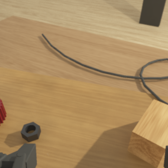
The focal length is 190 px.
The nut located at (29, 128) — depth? Roughly 0.228 metres.
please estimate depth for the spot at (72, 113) Its depth is about 0.254 metres.
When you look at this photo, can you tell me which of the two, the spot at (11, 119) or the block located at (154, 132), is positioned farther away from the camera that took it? I'd go with the spot at (11, 119).
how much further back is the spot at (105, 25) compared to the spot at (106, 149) It's 1.868 metres deeper.
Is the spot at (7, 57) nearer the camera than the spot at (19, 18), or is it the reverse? That's the spot at (7, 57).
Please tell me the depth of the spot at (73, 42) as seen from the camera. 0.418 metres.
